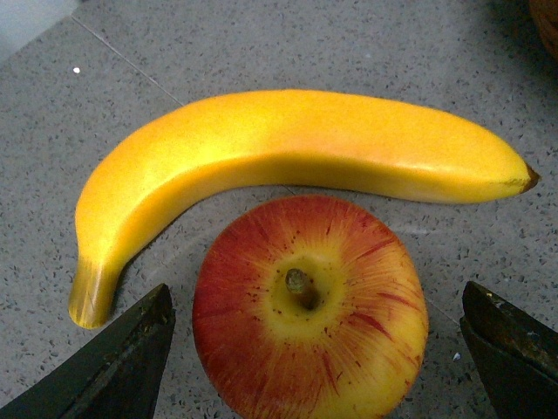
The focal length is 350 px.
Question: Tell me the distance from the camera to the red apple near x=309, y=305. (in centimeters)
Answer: 8.7

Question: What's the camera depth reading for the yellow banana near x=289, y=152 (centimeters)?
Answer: 13.6

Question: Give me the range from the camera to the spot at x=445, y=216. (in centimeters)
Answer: 15.2

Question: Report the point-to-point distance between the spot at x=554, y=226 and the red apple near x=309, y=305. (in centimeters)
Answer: 12.5

